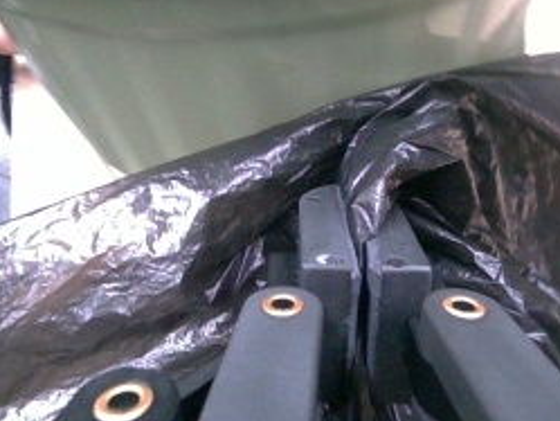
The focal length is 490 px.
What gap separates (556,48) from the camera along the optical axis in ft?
1.145

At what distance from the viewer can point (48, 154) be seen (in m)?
0.327

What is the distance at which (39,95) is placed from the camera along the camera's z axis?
370mm

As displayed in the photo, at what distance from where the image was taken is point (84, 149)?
325mm

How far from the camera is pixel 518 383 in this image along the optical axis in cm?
5.5
